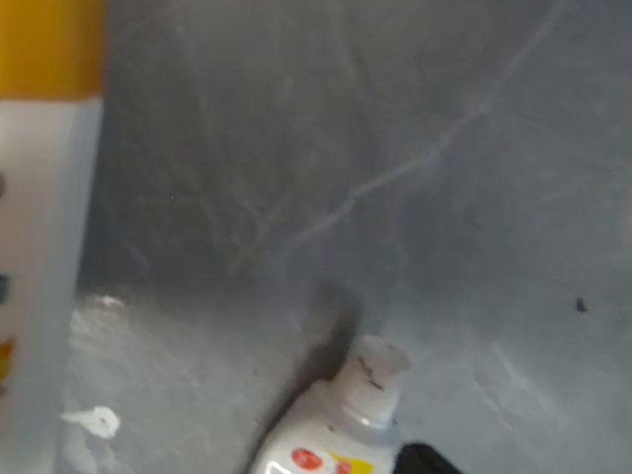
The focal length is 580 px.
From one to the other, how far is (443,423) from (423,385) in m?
0.013

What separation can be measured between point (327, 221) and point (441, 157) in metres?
0.025

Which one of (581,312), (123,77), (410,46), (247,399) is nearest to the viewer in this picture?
(123,77)

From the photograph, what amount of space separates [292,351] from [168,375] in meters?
0.028

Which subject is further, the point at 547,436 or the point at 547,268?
the point at 547,436

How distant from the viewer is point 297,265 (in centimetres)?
12.7

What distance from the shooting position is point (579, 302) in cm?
16.1

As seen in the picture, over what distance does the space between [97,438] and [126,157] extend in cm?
6.2

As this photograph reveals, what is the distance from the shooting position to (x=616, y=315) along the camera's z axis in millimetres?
167

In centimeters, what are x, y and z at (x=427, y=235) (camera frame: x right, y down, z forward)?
(2.1, -0.1, 13.7)

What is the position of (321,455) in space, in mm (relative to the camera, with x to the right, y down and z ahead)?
(-1, 42, 134)

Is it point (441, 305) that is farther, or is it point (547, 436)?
point (547, 436)

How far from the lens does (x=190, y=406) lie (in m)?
0.132

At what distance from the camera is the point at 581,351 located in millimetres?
167

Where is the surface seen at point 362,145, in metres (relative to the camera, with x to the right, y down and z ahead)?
(0.008, -0.017, 0.122)

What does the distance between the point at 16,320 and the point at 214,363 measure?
0.058 meters

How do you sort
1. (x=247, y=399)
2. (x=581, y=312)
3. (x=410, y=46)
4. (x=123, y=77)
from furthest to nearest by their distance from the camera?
(x=581, y=312) > (x=247, y=399) > (x=410, y=46) > (x=123, y=77)

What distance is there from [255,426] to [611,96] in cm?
9.8

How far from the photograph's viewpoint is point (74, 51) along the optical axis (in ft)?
0.232

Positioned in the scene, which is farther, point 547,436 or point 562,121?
point 547,436

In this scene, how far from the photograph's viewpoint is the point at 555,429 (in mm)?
176

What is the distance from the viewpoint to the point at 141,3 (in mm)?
92

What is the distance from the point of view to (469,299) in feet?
0.488
